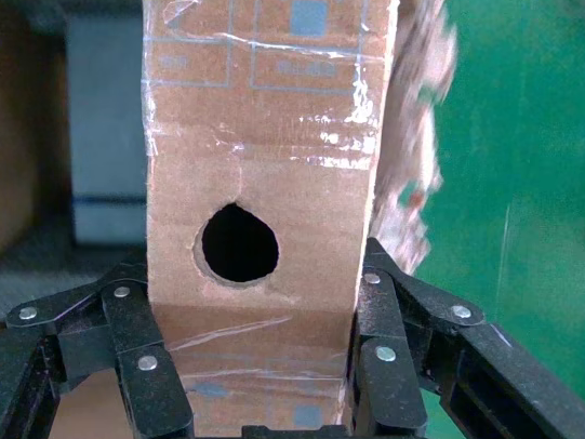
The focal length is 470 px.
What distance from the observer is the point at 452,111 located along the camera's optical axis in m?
0.43

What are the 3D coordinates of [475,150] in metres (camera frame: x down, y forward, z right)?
(-0.062, 0.445, 0.163)

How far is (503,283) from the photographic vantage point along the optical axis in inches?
19.39

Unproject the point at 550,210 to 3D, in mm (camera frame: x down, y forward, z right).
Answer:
(-9, 478, 244)

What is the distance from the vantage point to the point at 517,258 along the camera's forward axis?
0.49m

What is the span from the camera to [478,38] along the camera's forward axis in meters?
0.41

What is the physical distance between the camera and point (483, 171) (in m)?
0.45

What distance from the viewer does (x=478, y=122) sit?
43.8cm

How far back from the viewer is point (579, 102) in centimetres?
45.1

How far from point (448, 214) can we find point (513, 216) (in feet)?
0.21

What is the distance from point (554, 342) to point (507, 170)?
0.20 metres

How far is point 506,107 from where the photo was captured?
1.440ft

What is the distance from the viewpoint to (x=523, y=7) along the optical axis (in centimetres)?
41.6

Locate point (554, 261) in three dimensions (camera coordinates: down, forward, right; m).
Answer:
(0.041, 0.496, 0.256)
